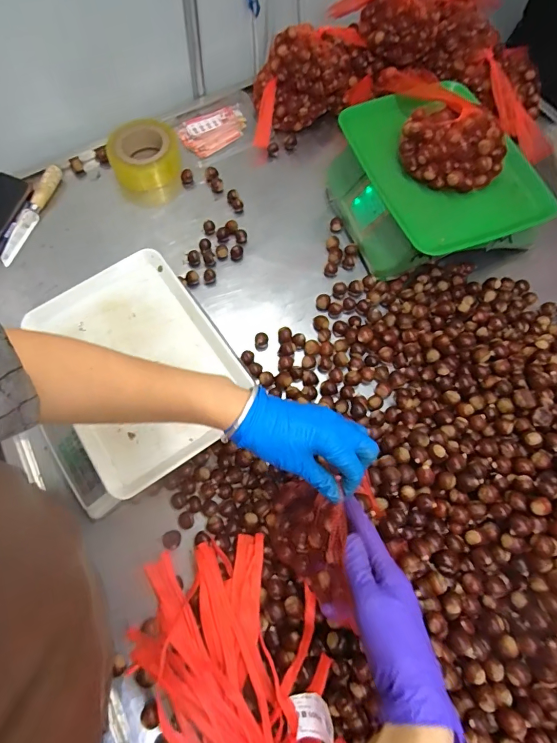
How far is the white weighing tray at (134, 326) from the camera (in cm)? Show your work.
Endpoints: (87, 278), (188, 460)
Actual size ≈ 26.7 cm
Size in the image = sqrt((188 - 87)^2 + (460 - 278)^2) = 208 px
Focal length ≈ 410 px
Distance from the camera = focal length * actual size / size in the image = 410 * 26.7 / 208 = 52.6 cm
